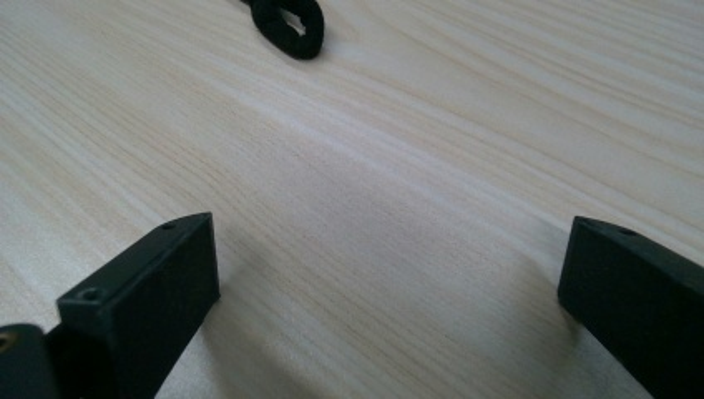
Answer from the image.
What is the depth value of the surface at column 138, row 85?
Options: 131 millimetres | 186 millimetres
Answer: 131 millimetres
Estimate the distance between the camera and the surface at column 475, row 62.
Options: 459 millimetres | 841 millimetres | 251 millimetres | 137 millimetres
Answer: 137 millimetres
How far back from the lens is the surface at column 55, row 178?
Options: 29 millimetres | 113 millimetres | 57 millimetres | 14 millimetres
Answer: 113 millimetres
